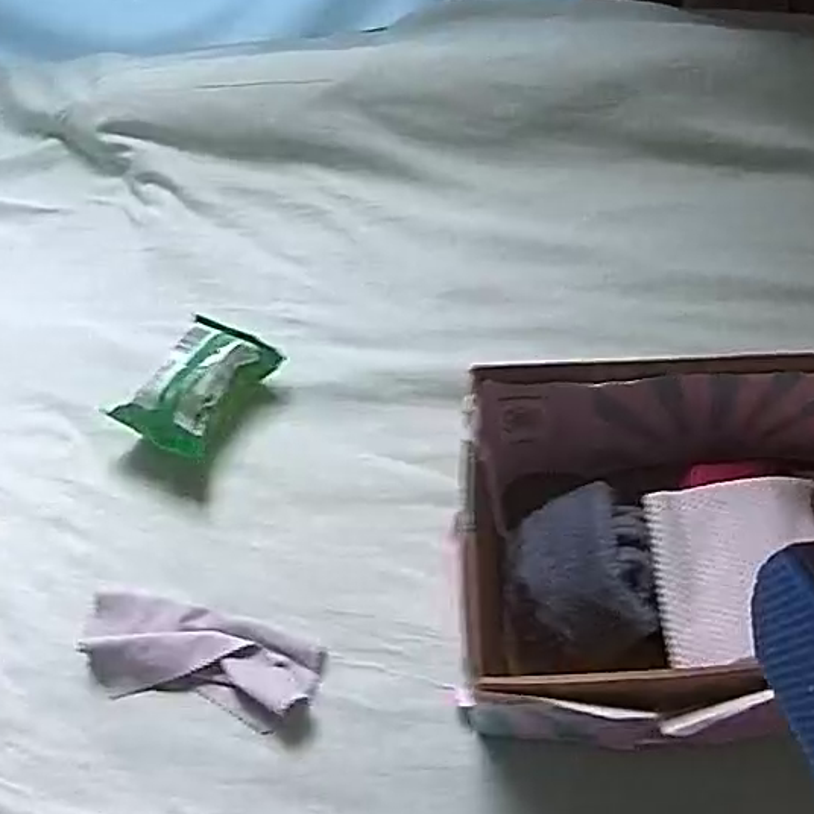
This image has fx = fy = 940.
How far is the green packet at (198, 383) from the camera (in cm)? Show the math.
Actual size ≈ 8.9 cm
Endpoints: (150, 447), (239, 330)
Size in the image = √((239 − 150)² + (447 − 330)²) = 147 px
Depth = focal length × actual size / size in the image = 940 × 8.9 / 147 = 56.9 cm
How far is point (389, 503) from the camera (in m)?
0.514
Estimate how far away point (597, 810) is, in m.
0.384
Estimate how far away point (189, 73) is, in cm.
74.9
